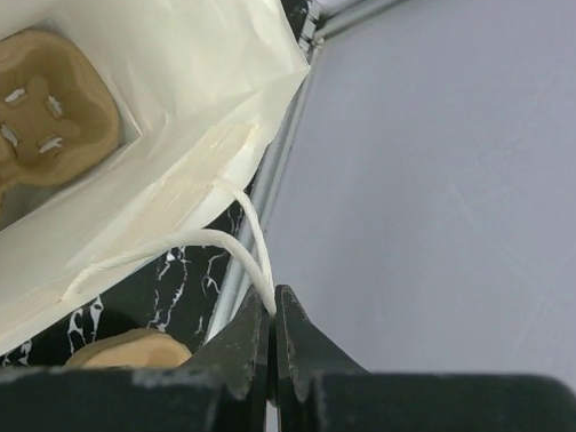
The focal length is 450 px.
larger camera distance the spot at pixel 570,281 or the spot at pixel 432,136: the spot at pixel 432,136
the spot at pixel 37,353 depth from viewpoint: 365 mm
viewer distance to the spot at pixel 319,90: 580 mm
